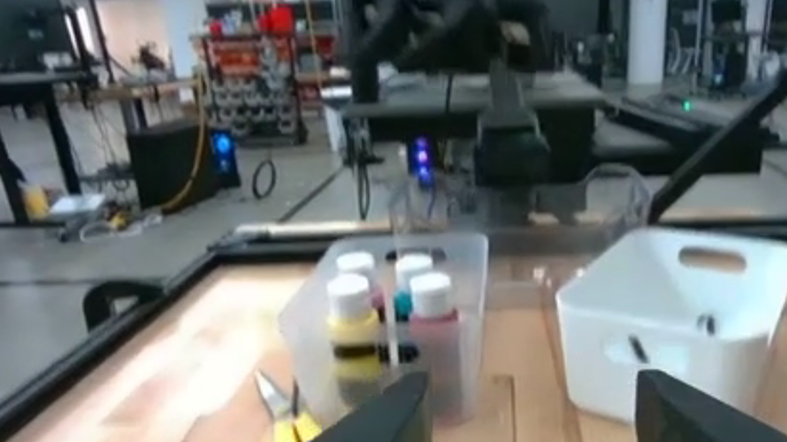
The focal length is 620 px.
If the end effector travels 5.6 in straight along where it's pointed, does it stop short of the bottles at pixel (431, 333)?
Yes.
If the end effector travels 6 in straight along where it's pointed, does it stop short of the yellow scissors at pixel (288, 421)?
Yes.
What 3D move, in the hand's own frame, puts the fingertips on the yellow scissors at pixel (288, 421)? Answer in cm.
14.9 cm left, 18.8 cm down, 28.7 cm forward.
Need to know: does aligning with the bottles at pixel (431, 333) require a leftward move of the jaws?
Yes.
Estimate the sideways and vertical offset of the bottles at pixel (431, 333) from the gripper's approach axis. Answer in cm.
4.2 cm left, 10.6 cm down.
